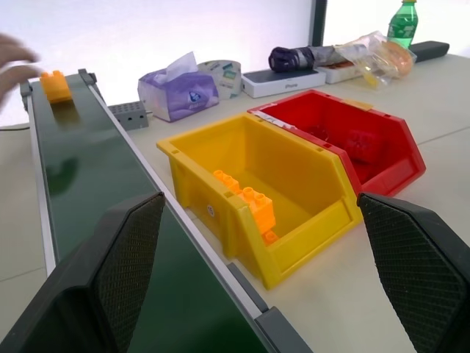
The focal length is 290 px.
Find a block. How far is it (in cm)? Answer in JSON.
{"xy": [54, 84], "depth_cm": 41.9}
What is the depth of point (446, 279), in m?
0.06
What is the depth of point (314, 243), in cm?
24.2
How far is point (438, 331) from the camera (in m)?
0.06
